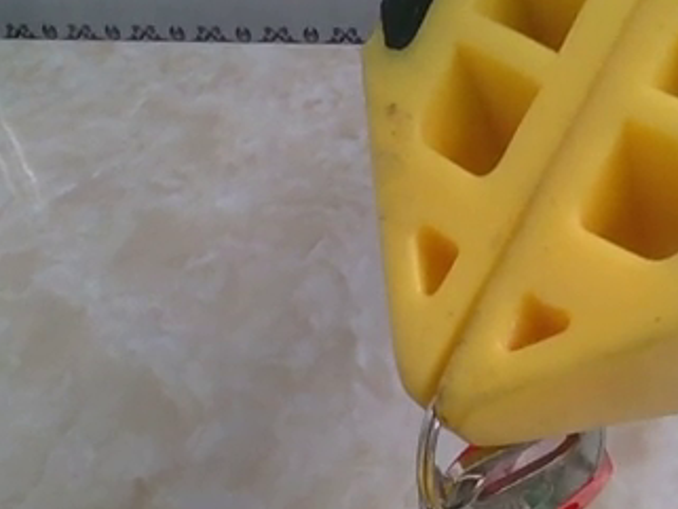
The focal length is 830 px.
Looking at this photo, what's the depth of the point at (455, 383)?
~7.8 cm

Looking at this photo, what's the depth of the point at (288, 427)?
~37.5 cm

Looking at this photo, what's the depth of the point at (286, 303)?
~43.5 cm

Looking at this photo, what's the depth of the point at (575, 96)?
~7.3 cm

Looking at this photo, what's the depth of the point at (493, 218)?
~7.7 cm

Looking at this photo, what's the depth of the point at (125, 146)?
~56.3 cm

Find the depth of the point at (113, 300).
~45.4 cm

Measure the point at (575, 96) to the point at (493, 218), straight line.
~1.3 cm

